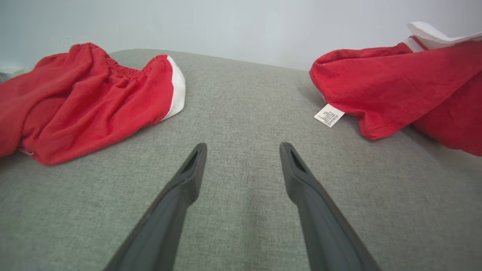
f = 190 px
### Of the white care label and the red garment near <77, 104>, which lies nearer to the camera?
red garment

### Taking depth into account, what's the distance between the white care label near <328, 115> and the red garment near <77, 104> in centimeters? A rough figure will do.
27

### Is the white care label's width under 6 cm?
Yes

